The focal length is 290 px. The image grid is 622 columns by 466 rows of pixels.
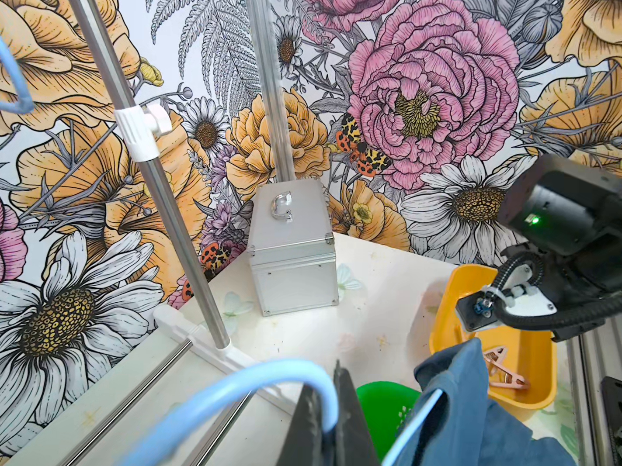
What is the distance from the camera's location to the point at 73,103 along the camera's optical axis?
45.3cm

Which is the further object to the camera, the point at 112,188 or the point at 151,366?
the point at 151,366

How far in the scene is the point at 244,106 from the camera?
71.6cm

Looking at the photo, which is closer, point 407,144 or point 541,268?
point 541,268

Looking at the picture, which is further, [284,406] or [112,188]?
[112,188]

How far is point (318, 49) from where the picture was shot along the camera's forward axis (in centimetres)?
64.4

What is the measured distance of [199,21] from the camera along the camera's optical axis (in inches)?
22.80

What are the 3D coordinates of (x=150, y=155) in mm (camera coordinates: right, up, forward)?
(-171, 79, 327)

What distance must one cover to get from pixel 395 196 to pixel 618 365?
490 mm

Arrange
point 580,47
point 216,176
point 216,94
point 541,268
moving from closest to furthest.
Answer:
point 541,268, point 580,47, point 216,94, point 216,176

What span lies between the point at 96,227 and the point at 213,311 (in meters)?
0.246

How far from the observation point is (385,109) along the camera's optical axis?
0.628 m

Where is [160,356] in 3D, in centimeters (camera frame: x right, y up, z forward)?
(-27.9, -21.6, 58.2)

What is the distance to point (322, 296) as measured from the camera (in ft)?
1.976

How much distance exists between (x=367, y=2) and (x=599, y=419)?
2.404 ft

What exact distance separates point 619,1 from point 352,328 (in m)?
0.619

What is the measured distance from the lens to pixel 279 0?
639 mm

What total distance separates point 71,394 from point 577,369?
2.769 feet

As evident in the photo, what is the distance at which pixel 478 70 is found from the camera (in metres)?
0.495

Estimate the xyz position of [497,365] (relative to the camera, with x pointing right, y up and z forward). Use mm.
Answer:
(298, -198, 456)

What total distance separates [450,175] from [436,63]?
21.6 centimetres

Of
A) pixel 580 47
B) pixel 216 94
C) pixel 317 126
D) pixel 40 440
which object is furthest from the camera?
pixel 317 126

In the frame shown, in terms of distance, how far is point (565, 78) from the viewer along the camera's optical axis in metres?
0.436
